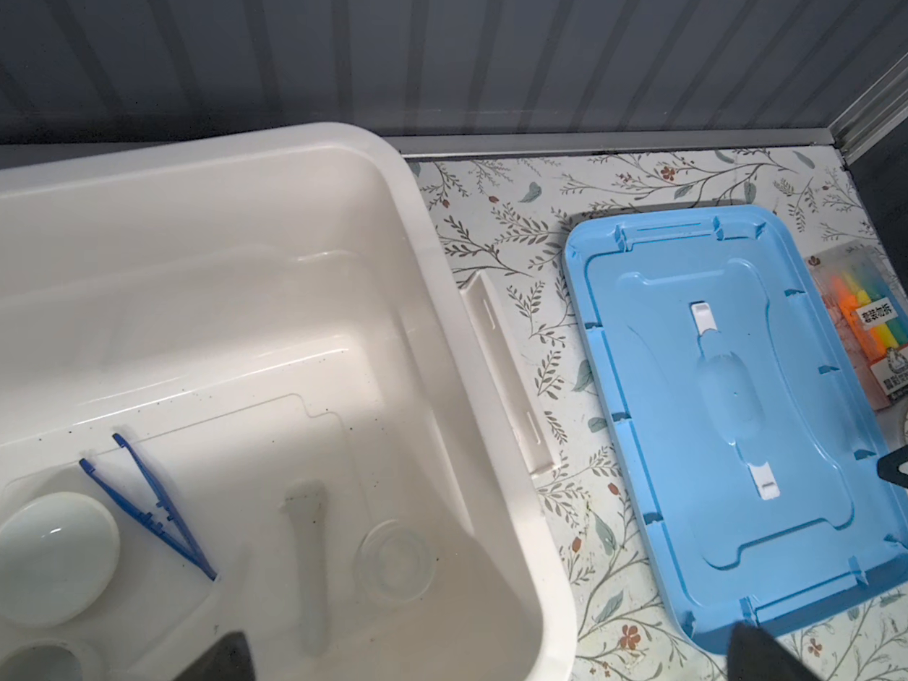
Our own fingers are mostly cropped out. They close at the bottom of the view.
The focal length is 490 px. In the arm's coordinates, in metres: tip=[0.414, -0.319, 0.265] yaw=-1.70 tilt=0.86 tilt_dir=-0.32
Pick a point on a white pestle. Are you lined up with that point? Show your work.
White pestle: at (311, 560)
Spot straight below the gripper: (403, 608)
Offset right in the picture ≈ -0.060 m
Offset up in the picture ≈ 0.027 m
Picture right, in the arm's axes = (cos(yaw), sin(yaw)) = (cos(-1.70), sin(-1.70)) = (-0.129, -0.992)
Picture up, in the arm's axes = (-sin(yaw), cos(yaw)) = (0.992, -0.129)
Move = offset right × picture right + offset up × picture up = -0.060 × (-0.129, -0.992) + 0.027 × (0.992, -0.129) = (0.035, 0.056) m
Target = tip + move = (0.414, -0.319) + (0.035, 0.056) = (0.449, -0.263) m
Distance to move = √(0.035² + 0.056²) = 0.066 m
Lined up (within 0.02 m)? 0.066 ≥ 0.02, so no
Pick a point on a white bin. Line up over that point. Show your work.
White bin: at (473, 395)
Spot straight below the gripper: (403, 608)
Offset right in the picture ≈ 0.011 m
Offset up in the picture ≈ 0.077 m
Picture right, in the arm's axes = (cos(yaw), sin(yaw)) = (cos(-1.70), sin(-1.70)) = (-0.129, -0.992)
Picture up, in the arm's axes = (-sin(yaw), cos(yaw)) = (0.992, -0.129)
Move = offset right × picture right + offset up × picture up = 0.011 × (-0.129, -0.992) + 0.077 × (0.992, -0.129) = (0.075, -0.021) m
Target = tip + move = (0.414, -0.319) + (0.075, -0.021) = (0.489, -0.340) m
Distance to move = √(0.075² + (-0.021)²) = 0.078 m
Lined up to begin with (within 0.02 m)? 0.078 ≥ 0.02, so no
